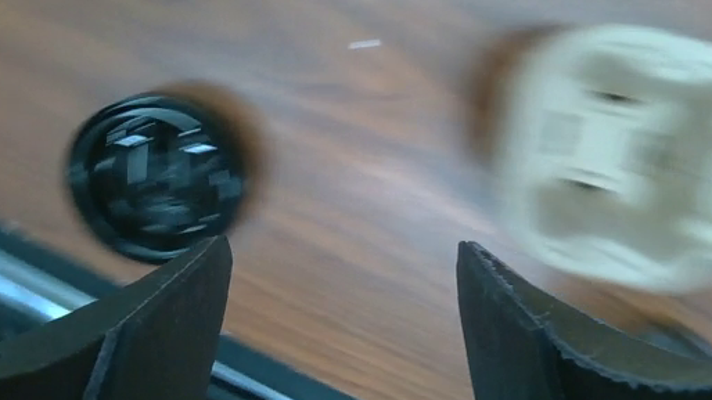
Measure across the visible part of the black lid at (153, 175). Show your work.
True span ≈ 9.4 cm
Edges: (81, 212), (234, 135)
Span in the image = √((234 − 81)² + (212 − 135)²) = 171 px
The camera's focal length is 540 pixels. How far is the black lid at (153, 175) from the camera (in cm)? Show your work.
Depth = focal length × true span / span in the image = 540 × 9.4 / 171 = 29.7 cm
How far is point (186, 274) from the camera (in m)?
0.12
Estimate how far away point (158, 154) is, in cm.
29.5
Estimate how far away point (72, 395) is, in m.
0.07
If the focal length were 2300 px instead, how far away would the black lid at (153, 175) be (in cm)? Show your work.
Depth = focal length × true span / span in the image = 2300 × 9.4 / 171 = 126.4 cm
